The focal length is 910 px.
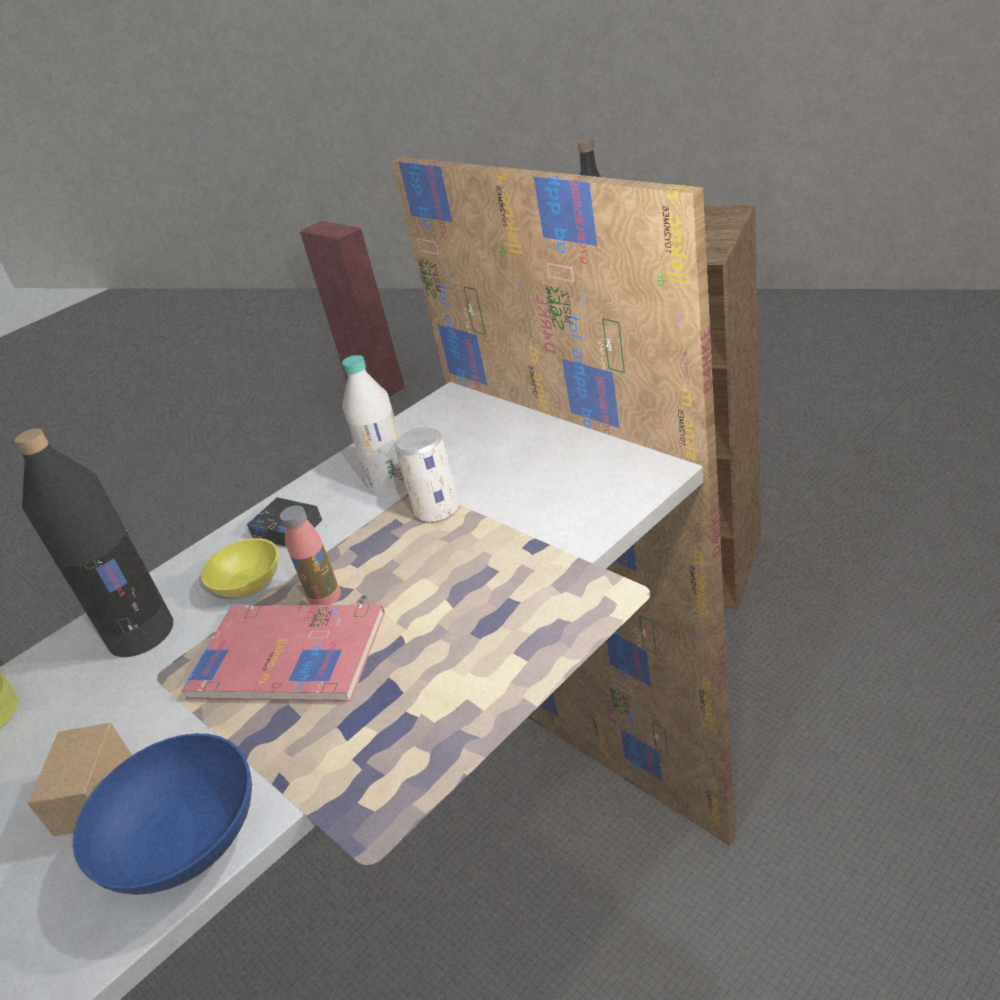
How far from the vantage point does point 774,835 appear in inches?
70.72

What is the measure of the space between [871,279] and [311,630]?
313.5 cm

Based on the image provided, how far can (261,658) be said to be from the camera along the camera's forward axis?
1.094 metres

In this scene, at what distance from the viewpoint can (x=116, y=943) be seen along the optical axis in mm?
839

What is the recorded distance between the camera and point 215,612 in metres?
1.206

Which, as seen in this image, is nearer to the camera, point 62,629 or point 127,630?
point 127,630

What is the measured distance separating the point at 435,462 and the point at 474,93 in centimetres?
298.3

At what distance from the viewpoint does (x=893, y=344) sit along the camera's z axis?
10.536ft

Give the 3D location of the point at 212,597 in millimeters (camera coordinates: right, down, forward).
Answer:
(-391, 132, 1233)

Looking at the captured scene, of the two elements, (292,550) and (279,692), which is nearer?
(279,692)

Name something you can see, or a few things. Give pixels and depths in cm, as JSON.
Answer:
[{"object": "bottle", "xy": [309, 557], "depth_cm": 112.7}]

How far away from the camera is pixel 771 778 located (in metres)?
1.900

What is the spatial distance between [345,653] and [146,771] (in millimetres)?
246

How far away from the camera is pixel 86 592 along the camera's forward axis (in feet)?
3.609

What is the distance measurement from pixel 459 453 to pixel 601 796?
3.028 feet

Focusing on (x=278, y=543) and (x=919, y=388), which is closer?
(x=278, y=543)

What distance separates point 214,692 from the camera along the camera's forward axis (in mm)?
1068

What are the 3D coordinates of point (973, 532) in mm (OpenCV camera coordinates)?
(1242, 85, 2380)
